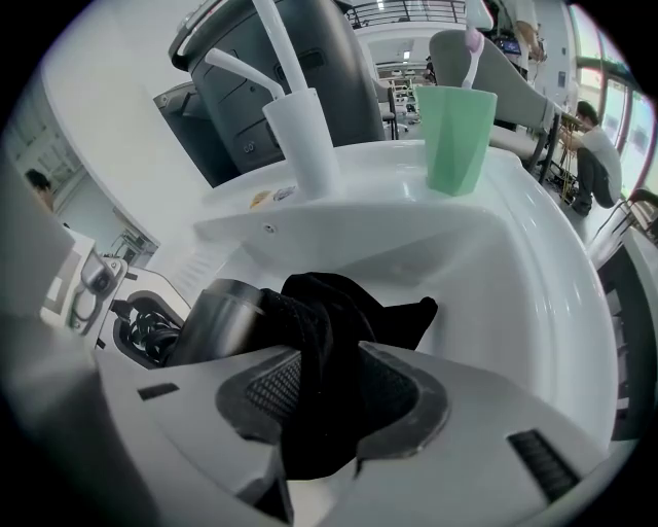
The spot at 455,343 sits 0.127 meters from the camera.
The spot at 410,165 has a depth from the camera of 0.159 meters.
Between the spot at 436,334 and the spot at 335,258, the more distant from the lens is the spot at 335,258.
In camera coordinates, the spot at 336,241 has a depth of 0.202 meters.
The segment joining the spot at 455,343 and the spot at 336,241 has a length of 0.184 meters.
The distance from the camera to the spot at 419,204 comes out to 0.128 meters.
